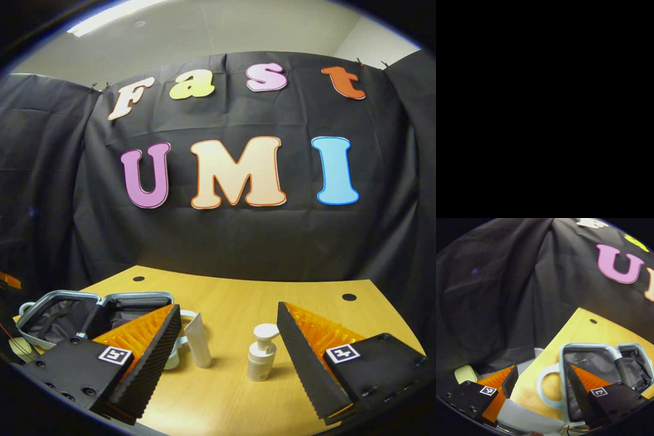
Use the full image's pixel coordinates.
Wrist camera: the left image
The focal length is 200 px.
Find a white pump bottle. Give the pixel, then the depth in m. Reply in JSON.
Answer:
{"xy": [261, 360], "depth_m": 0.224}

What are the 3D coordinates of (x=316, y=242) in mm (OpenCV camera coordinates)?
(364, 101, 640)

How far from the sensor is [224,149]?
734 millimetres

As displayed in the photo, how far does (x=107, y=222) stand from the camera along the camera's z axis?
0.878 m

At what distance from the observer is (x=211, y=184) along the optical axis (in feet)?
2.412

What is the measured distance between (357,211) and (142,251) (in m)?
0.941

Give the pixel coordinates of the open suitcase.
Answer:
(55, 312)

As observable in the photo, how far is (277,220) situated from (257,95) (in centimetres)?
66.9

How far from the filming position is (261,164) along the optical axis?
70.1cm

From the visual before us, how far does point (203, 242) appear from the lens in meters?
0.761

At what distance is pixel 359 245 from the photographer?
59.3 cm

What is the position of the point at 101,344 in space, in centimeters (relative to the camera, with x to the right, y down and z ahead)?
(-6.4, 7.3, 6.6)

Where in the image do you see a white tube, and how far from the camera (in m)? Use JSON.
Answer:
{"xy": [198, 348], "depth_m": 0.272}

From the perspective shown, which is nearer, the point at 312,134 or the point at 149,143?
the point at 312,134

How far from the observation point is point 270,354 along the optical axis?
223 mm

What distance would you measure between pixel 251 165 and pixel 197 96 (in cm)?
54.0

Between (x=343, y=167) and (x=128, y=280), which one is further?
(x=128, y=280)

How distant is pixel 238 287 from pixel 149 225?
1.553 ft

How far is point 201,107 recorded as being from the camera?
78.0 cm

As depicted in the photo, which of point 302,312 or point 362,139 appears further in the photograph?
point 362,139
